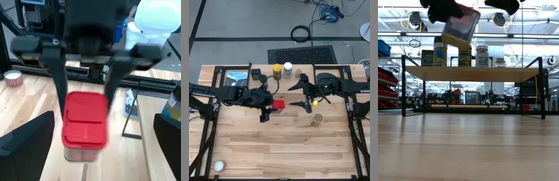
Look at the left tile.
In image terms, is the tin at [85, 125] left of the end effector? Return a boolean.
true

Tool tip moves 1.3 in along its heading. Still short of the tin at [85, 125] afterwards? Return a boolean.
true

